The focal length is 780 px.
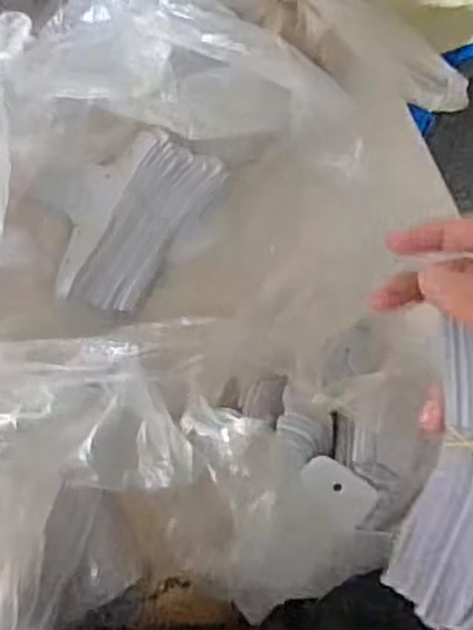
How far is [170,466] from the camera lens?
440mm

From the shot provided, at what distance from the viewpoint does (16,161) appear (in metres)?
0.511

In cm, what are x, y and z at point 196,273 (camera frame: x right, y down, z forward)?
(-3.2, -3.3, 61.8)

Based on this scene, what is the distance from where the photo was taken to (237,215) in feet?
2.017

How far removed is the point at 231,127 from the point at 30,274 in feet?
0.581

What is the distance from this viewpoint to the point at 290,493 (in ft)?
1.666

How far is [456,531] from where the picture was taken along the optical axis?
0.369 metres

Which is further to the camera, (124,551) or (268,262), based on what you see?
(268,262)

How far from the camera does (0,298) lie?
0.511 metres

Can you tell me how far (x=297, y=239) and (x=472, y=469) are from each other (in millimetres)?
260

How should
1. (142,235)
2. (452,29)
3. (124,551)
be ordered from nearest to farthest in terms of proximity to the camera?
(124,551) < (142,235) < (452,29)

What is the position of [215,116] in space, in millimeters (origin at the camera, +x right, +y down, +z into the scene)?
(-14, -132, 510)

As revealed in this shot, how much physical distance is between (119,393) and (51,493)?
0.264 ft

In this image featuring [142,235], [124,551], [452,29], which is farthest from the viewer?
[452,29]

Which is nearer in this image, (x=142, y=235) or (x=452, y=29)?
(x=142, y=235)

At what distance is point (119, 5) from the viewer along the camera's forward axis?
1.676ft

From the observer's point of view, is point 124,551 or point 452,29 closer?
point 124,551

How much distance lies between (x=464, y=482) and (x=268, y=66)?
24.6 cm

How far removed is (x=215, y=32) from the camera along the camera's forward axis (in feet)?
1.433

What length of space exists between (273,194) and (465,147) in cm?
65.2

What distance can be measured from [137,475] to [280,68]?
0.248 metres

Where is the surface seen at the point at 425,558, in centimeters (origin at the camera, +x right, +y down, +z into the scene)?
(8.4, 10.9, 37.7)

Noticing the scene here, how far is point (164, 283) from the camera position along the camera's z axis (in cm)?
62.2
